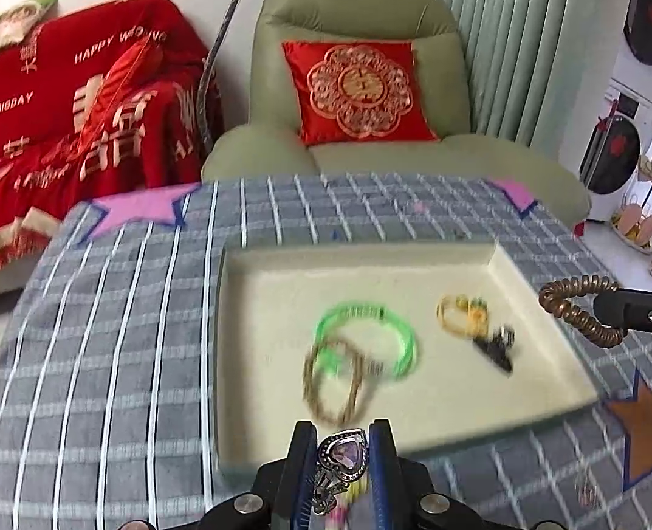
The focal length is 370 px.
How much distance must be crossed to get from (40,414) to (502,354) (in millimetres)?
388

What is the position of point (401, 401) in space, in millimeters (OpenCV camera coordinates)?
(55, 98, 254)

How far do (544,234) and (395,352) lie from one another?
358 millimetres

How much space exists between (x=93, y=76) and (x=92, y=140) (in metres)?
0.649

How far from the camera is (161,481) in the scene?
195 millimetres

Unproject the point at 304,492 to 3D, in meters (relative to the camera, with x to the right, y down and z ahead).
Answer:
(-0.005, 0.052, 0.075)

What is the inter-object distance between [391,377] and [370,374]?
0.054 feet

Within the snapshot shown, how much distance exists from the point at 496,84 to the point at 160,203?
1258 millimetres

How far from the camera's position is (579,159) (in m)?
1.271

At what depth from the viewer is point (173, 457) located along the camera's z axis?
0.688 feet

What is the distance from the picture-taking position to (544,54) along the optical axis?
932 mm

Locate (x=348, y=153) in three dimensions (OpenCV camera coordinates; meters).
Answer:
(0.056, -0.298, 0.964)

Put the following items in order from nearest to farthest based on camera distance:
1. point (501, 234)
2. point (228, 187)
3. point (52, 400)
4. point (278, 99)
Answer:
point (52, 400)
point (501, 234)
point (228, 187)
point (278, 99)

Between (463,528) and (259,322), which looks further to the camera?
(259,322)

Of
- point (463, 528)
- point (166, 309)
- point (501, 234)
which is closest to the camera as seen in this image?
point (463, 528)

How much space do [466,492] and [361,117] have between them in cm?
99.8

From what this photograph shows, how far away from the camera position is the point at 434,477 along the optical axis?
20.8cm

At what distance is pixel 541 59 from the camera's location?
3.110 ft

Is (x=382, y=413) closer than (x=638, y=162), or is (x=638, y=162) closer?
(x=382, y=413)

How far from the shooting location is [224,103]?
1487 mm

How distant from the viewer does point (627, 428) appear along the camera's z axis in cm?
23.4

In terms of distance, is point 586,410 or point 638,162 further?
point 638,162

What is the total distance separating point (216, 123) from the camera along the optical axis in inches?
54.73
